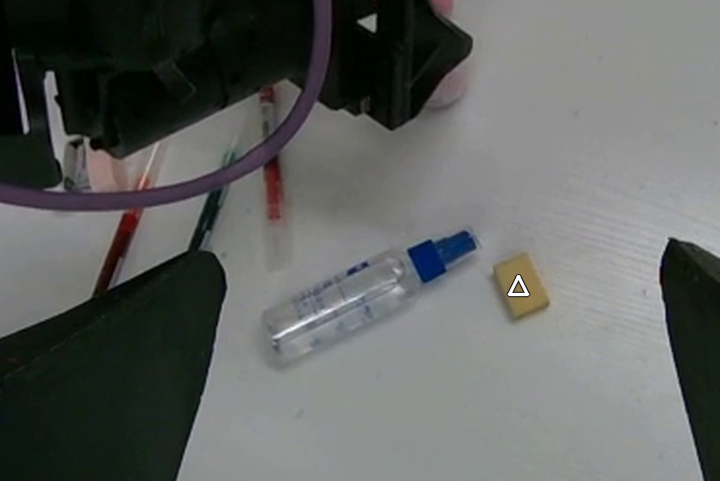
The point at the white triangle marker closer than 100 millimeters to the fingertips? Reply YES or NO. NO
